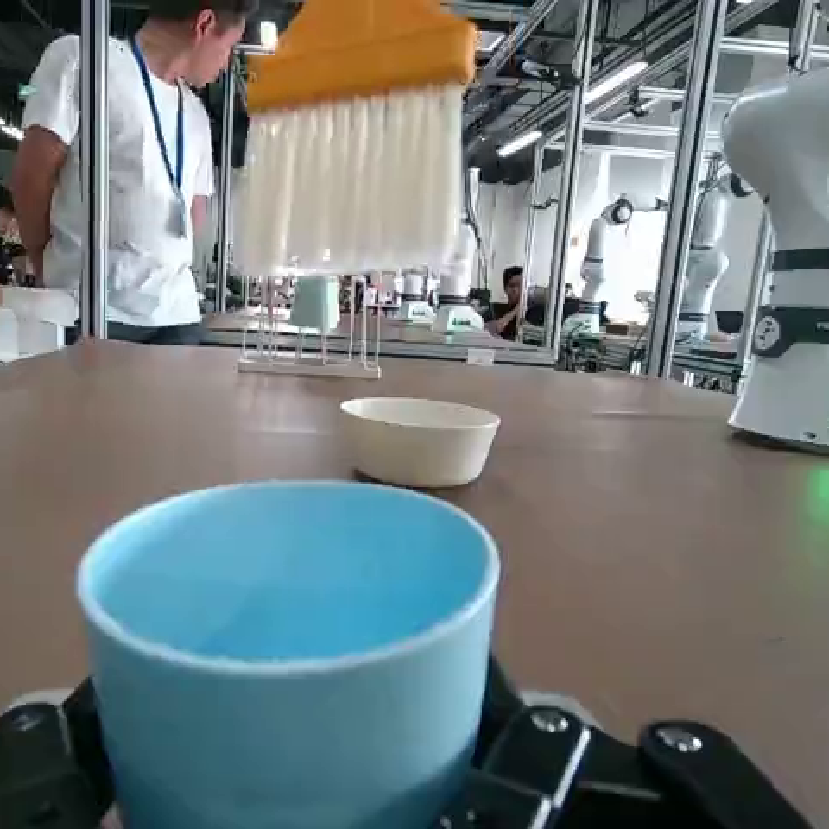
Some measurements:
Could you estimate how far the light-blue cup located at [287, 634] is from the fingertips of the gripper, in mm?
approx 9 millimetres
